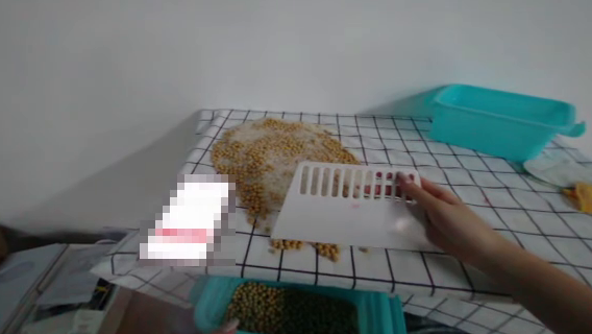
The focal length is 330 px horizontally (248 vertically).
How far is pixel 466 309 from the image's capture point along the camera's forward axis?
49.8 centimetres

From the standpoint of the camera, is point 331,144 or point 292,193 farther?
point 331,144

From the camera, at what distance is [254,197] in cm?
45.2

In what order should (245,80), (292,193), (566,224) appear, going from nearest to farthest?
(292,193) → (566,224) → (245,80)

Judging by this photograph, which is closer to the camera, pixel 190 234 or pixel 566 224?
pixel 190 234

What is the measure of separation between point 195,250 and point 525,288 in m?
0.310

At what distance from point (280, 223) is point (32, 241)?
4.299 feet

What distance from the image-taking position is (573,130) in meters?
0.514

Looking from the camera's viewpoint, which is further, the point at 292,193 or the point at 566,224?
the point at 566,224

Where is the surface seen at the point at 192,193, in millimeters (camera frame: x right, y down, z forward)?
(-138, 45, 441)

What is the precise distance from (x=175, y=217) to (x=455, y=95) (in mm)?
526

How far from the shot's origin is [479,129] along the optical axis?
0.563 meters

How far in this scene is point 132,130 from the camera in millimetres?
757

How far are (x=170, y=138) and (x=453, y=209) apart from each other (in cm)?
60.6

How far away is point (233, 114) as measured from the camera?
0.668 metres

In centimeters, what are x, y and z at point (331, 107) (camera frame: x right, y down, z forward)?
(7.5, -16.9, 69.8)

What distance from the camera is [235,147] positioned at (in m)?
0.542

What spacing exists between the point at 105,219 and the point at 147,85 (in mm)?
559

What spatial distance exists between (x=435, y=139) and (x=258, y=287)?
1.428ft

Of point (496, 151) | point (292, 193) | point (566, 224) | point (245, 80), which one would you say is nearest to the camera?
point (292, 193)

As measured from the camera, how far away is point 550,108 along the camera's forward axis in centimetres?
54.7

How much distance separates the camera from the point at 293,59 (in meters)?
0.655

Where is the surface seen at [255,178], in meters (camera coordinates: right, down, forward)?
(-0.059, 0.020, 0.476)
